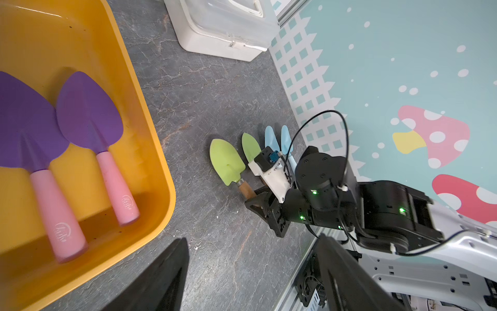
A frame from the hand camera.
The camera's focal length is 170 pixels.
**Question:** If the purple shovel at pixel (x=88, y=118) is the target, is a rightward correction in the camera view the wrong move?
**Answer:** Yes.

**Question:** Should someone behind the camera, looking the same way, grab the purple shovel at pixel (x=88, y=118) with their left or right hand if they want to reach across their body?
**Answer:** Right.

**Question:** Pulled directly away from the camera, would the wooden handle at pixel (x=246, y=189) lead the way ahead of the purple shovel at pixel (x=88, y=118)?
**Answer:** Yes.

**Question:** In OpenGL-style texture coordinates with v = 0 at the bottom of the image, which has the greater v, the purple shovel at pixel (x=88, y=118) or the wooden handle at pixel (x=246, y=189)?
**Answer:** The purple shovel.

